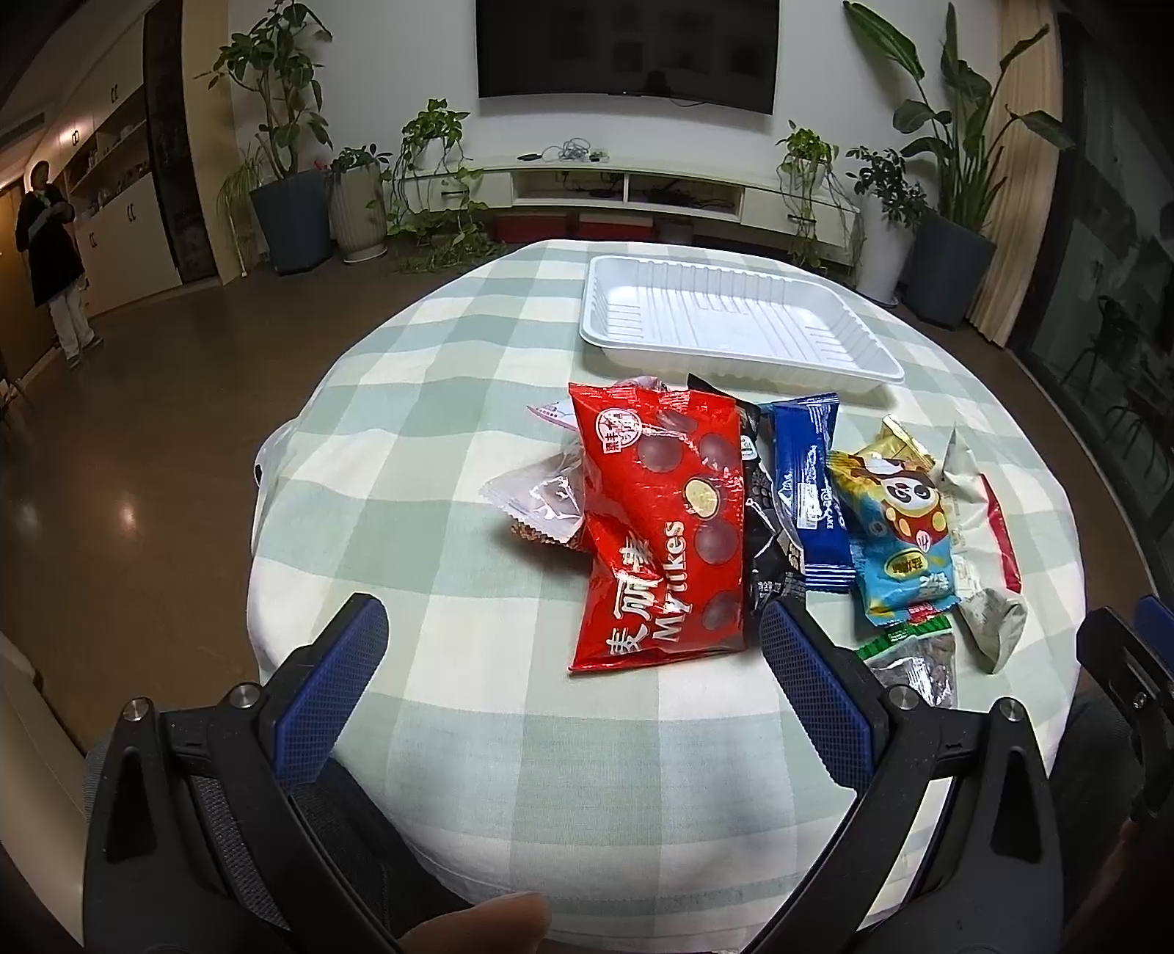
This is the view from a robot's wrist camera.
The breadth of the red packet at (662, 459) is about 6.8 cm.
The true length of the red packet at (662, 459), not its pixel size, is 12.6 cm.
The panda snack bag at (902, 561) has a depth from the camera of 19.9 cm.
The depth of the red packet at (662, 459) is 19.2 cm.
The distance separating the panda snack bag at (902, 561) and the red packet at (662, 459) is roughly 15.5 cm.
